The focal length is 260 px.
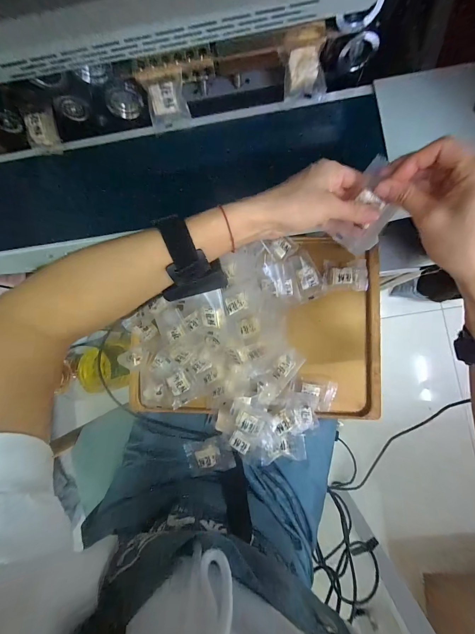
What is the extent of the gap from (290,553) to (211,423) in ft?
0.706

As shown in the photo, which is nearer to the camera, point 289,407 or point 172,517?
point 172,517

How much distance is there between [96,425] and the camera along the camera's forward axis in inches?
23.30

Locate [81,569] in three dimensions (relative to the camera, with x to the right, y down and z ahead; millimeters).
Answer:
(-95, 153, 157)

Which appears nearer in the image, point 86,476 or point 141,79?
point 141,79

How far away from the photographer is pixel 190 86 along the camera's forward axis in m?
0.342

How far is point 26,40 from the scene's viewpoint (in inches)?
11.69

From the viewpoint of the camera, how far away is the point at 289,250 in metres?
0.452

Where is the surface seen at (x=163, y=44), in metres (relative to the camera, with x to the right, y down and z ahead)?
(-0.078, -0.290, 0.274)

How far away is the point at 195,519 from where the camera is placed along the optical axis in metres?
0.347

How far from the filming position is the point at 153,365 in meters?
0.445

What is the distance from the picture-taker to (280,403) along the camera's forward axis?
0.427 meters

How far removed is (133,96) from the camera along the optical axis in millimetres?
335

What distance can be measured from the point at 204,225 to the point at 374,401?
0.402 meters

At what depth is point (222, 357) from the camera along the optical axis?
16.77 inches

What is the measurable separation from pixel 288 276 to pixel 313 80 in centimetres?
25.1

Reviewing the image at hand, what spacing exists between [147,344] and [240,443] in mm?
224

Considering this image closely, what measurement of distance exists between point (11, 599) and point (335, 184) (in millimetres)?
336

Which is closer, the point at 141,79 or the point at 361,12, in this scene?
the point at 361,12

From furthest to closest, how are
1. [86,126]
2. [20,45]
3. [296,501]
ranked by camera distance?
[296,501], [86,126], [20,45]

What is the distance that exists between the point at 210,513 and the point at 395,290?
3.069 ft

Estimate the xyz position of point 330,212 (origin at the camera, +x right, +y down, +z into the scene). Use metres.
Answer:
(0.084, -0.094, 0.233)

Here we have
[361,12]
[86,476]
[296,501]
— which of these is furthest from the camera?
[86,476]
